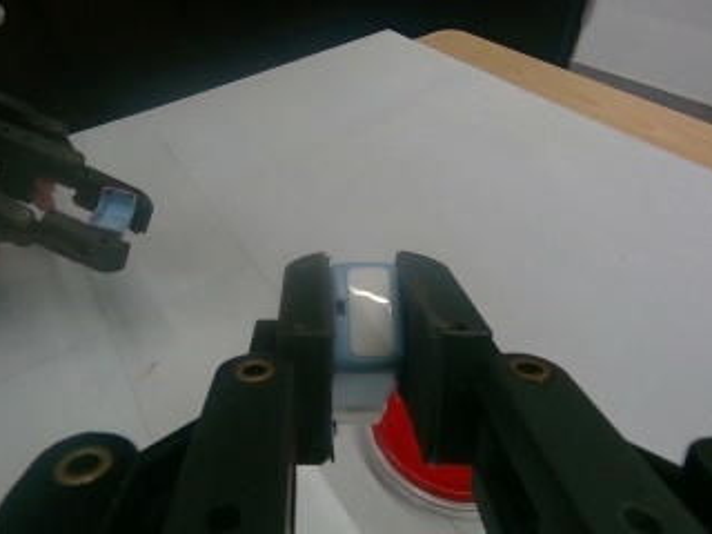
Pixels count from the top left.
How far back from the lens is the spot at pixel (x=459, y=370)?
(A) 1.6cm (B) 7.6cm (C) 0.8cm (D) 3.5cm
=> (B)
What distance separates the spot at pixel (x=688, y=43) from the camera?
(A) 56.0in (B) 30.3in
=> (A)
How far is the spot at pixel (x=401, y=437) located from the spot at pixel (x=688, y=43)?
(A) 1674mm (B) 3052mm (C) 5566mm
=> (A)
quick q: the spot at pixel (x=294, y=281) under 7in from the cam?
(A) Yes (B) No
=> (A)
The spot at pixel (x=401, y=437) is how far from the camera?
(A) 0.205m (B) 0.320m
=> (A)
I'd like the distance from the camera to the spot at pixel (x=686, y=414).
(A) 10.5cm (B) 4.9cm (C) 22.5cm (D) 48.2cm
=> (C)
